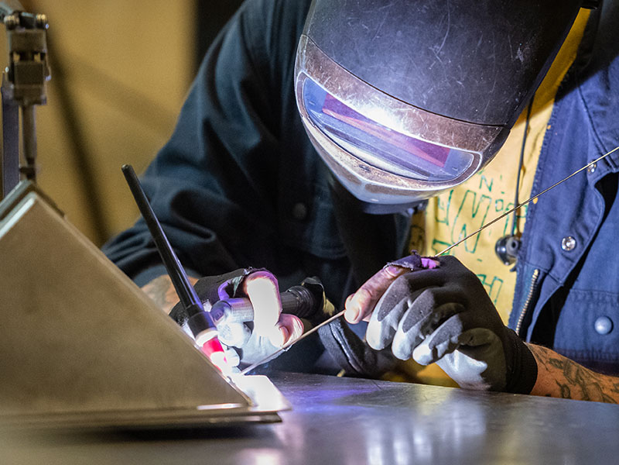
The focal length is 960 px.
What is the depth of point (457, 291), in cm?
67.1
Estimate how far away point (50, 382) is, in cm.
50.8
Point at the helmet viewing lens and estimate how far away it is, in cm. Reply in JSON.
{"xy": [381, 141], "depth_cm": 69.7}
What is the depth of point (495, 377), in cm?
66.9
